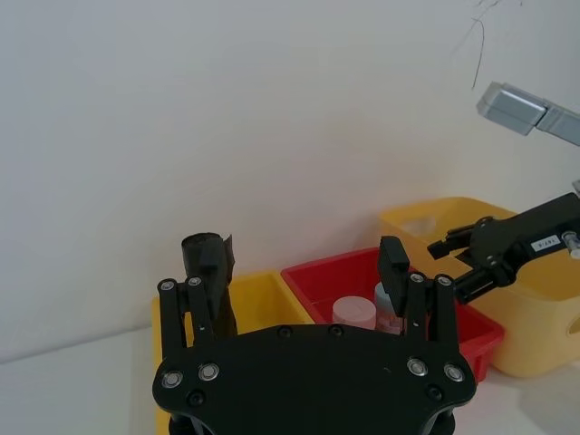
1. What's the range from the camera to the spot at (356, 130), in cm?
55.2 cm
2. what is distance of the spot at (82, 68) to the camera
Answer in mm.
389 mm
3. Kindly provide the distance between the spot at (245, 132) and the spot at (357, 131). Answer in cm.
18.0 cm
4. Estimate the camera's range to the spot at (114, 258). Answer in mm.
477 mm
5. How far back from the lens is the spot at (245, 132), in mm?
485 mm
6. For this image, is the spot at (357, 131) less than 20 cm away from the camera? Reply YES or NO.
NO
